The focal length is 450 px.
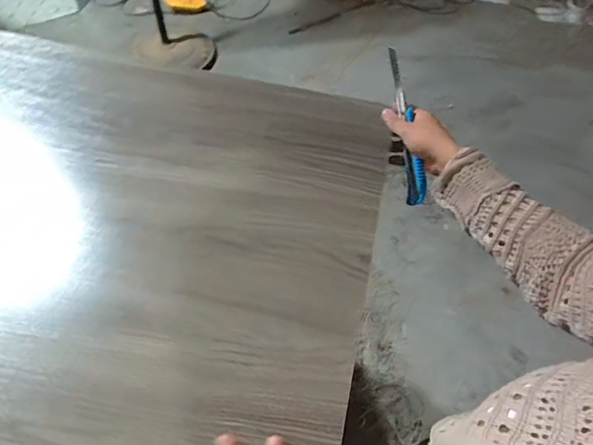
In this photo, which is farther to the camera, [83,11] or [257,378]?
[83,11]

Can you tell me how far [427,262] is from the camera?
5.236 feet

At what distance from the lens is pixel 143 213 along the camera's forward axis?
0.545 meters

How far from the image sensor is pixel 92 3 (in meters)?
2.388

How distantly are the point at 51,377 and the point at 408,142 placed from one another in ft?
1.520

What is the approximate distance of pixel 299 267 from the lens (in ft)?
1.650

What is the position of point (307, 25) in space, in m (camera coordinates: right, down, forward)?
(0.069, -1.155, 2.659)

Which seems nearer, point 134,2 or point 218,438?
point 218,438

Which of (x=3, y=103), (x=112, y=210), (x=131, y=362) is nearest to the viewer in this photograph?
(x=131, y=362)

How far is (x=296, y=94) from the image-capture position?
656 mm

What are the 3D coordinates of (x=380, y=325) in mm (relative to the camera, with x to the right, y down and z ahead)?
(274, 332, 1453)

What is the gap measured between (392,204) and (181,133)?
4.107 ft

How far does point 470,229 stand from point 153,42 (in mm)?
1967

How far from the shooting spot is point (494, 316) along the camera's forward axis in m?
1.437

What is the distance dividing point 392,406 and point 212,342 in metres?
0.973

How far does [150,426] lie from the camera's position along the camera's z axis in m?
0.417

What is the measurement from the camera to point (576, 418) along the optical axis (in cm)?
23.6

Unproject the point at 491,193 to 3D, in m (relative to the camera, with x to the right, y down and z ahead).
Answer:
(0.216, -0.032, 0.488)

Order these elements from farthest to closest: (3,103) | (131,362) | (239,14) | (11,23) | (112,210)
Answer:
1. (239,14)
2. (11,23)
3. (3,103)
4. (112,210)
5. (131,362)

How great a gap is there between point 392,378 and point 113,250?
3.432 feet

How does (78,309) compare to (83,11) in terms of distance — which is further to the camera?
(83,11)

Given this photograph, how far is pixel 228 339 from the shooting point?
1.508 feet

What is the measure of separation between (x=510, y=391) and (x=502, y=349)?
129.7 centimetres
